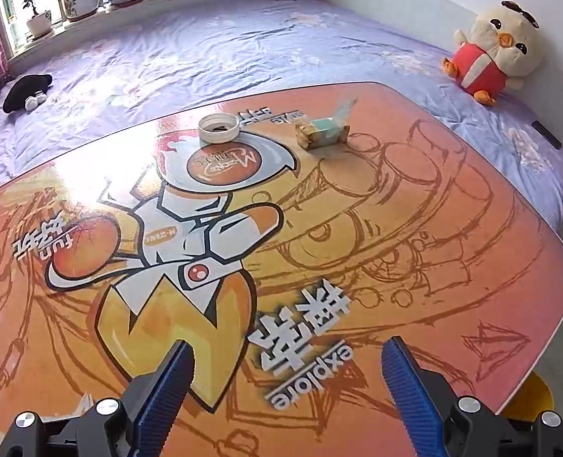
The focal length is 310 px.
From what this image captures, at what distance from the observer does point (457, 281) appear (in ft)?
0.65

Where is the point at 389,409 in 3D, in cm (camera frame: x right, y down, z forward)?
(5.9, 9.7, 14.0)

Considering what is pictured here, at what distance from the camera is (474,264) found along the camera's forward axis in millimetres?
208

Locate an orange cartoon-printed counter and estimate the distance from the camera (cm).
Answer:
(341,284), 18.9 cm

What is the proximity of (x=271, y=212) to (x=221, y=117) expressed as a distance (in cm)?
13.1

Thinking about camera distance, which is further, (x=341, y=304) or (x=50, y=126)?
(x=50, y=126)

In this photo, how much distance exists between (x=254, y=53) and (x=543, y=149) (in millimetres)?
1143

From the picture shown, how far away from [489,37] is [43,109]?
1.62 meters

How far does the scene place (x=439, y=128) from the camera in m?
0.35

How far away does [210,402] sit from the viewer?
0.14m

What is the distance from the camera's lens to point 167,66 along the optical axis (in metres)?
0.94

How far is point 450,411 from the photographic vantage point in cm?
6.3

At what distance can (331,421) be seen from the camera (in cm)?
13.5

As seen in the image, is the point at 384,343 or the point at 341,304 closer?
the point at 384,343

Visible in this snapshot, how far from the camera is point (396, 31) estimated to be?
1.33 meters

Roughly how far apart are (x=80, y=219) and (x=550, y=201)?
1044mm

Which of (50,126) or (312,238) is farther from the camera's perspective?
(50,126)

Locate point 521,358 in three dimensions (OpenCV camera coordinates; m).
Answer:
(0.174, 0.088, 0.159)
